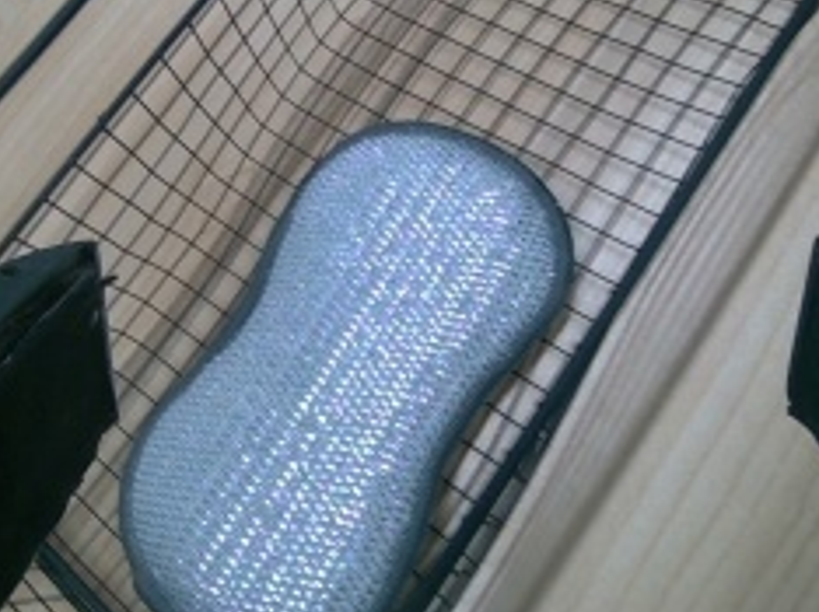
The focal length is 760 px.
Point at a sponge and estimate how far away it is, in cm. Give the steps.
Position in the image: (355, 375)
Edges: (228, 332), (445, 454)
Size in the image = √((445 − 228)² + (454 − 332)²) = 249 px
Actual size ≈ 7.8 cm
Distance = focal length × actual size ÷ size in the image = 760 × 7.8 ÷ 249 = 23.8 cm
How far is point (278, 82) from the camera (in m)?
0.311
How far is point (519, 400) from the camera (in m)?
0.232
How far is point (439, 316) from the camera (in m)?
0.229
